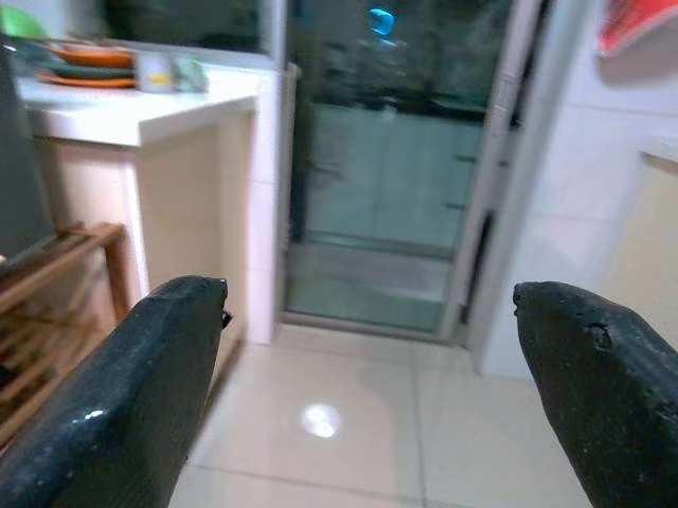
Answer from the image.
Give me the depth of pixel x=582, y=367. (in centimeters) Number only.

7.5

I'm wondering how far pixel x=72, y=230 is from pixel x=209, y=465. (in centimeters) Number only.

59.1

Please estimate how far pixel x=582, y=367 lies from pixel x=237, y=205. (in centimeters) Number only.

103.2

Given pixel x=237, y=205 and pixel x=279, y=481, return the one closer to the camera.

pixel x=279, y=481

